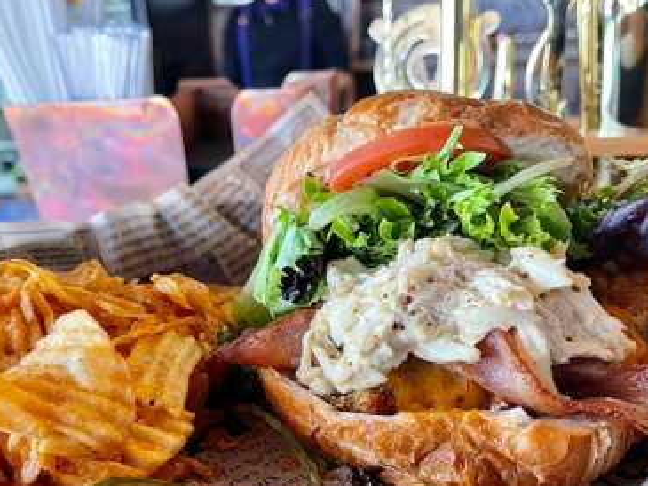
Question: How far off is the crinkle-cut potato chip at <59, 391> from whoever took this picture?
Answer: Roughly 33.1cm from the viewpoint.

